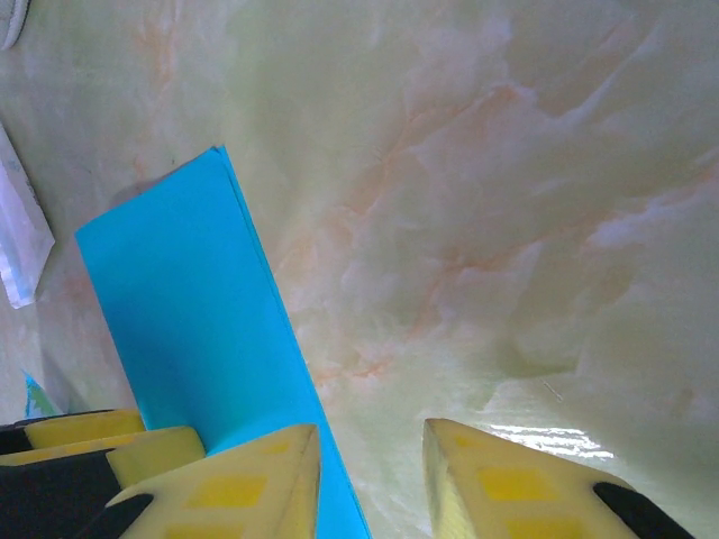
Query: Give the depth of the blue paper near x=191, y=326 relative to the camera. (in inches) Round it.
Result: Approx. 7in
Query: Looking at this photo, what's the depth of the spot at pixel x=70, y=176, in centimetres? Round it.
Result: Approx. 22cm
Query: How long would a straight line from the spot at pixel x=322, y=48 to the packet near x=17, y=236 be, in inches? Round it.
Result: Approx. 10in
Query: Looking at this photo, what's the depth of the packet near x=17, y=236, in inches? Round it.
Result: Approx. 11in
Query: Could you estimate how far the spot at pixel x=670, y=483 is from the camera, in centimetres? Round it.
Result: Approx. 9cm
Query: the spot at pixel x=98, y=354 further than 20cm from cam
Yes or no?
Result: Yes
